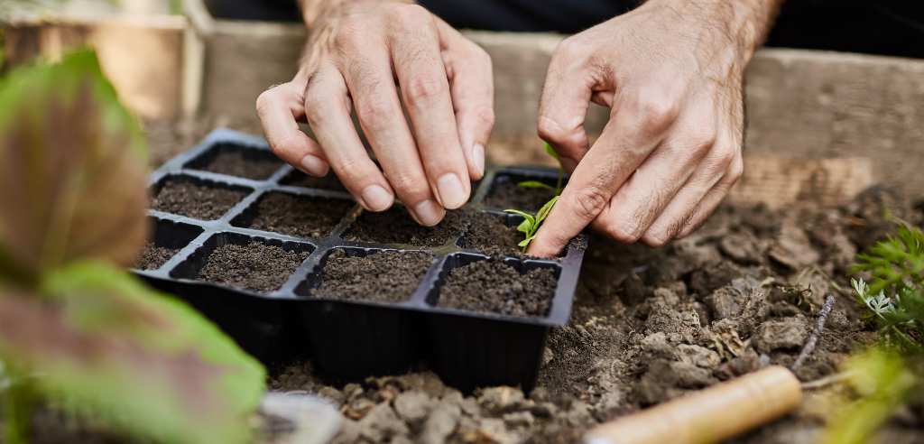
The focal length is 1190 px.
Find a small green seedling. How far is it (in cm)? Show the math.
Pixel: (543, 211)
Endpoints: (521, 247), (557, 152)
Size in the image = √((557 − 521)² + (247 − 152)²) = 102 px
True size ≈ 3.8 cm
Depth = focal length × true size ÷ size in the image = 1190 × 3.8 ÷ 102 = 44.3 cm
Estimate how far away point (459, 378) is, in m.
0.41
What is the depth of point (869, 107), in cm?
56.5
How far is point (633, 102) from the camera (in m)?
0.42
